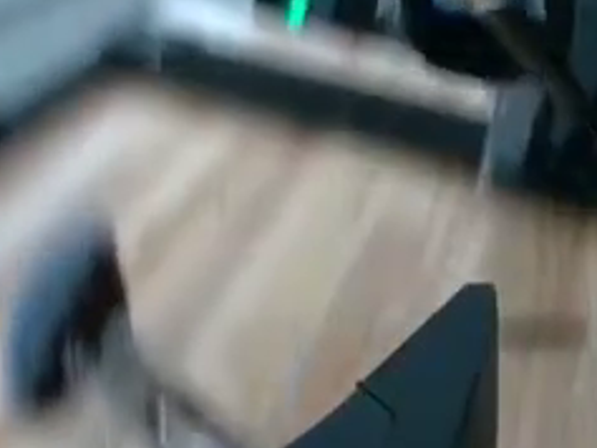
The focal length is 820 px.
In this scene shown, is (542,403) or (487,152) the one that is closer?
(542,403)

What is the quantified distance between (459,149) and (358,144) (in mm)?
80

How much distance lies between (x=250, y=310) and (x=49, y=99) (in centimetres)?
25.1

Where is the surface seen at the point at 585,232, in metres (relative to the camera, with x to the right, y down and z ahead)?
(0.210, 0.007, 0.574)

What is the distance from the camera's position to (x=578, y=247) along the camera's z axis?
55.8 cm

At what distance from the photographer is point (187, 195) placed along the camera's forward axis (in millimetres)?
572

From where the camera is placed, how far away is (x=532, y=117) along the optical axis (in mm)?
630

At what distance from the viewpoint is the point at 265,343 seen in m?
0.461

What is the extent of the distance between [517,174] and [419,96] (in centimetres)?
12.6

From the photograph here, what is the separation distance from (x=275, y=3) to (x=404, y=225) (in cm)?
156.5

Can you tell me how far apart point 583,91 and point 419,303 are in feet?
1.080

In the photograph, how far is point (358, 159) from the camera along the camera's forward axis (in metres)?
0.631

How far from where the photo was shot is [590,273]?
20.99 inches

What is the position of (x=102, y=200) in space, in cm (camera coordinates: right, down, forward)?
(-11.9, -1.6, 56.0)

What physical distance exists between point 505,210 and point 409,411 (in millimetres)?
541

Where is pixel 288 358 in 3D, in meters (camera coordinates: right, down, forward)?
(-0.003, 0.072, 0.453)

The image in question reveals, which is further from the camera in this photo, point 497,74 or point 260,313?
point 260,313

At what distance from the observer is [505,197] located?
1.983ft

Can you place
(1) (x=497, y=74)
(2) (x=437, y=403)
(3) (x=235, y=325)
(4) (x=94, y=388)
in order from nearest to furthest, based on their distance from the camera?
1. (2) (x=437, y=403)
2. (1) (x=497, y=74)
3. (4) (x=94, y=388)
4. (3) (x=235, y=325)

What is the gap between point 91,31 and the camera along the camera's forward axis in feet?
8.998

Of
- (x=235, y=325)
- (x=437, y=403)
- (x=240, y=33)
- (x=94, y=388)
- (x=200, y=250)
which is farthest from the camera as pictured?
(x=240, y=33)

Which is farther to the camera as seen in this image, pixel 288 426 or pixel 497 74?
pixel 288 426

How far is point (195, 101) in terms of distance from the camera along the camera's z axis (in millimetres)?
681
